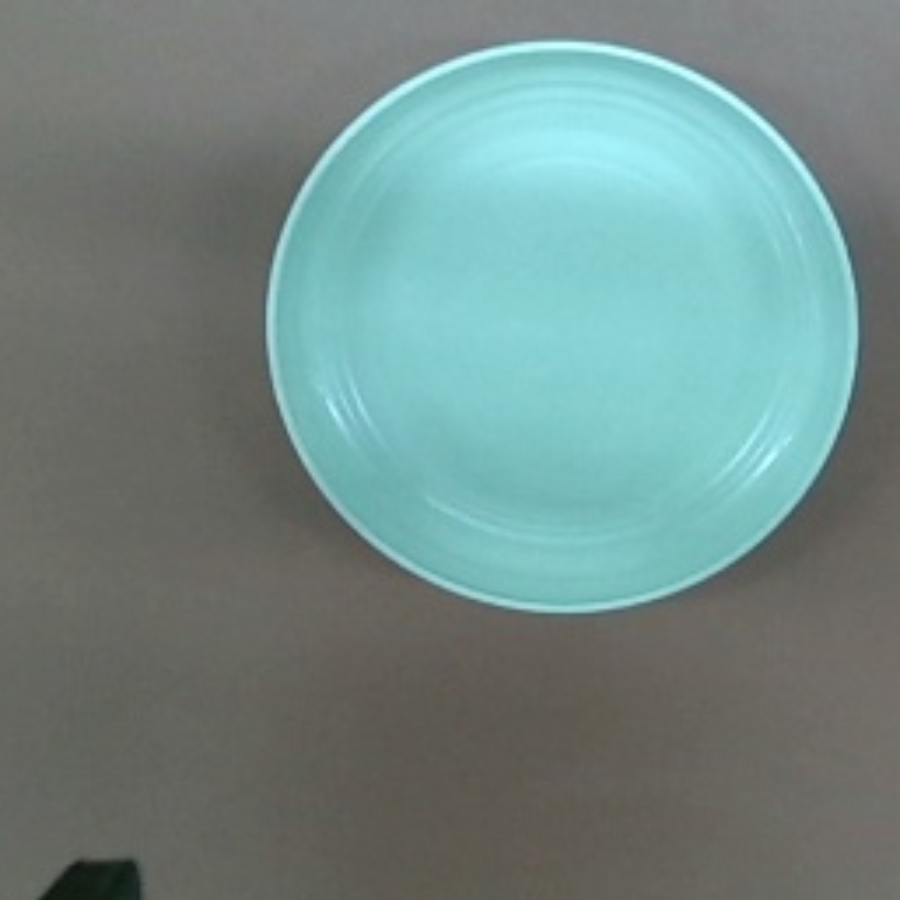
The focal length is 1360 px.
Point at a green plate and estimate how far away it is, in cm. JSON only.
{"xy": [565, 292], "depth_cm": 47.0}
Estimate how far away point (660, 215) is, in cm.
46.3
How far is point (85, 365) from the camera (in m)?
0.47
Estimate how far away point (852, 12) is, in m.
0.45
